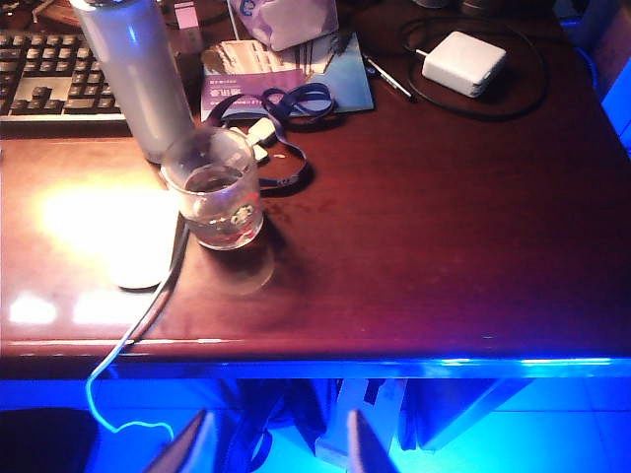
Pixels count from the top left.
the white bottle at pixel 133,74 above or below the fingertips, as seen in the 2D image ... Above.
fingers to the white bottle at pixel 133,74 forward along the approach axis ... 360mm.
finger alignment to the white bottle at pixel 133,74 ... Left by 166mm; up by 12mm.
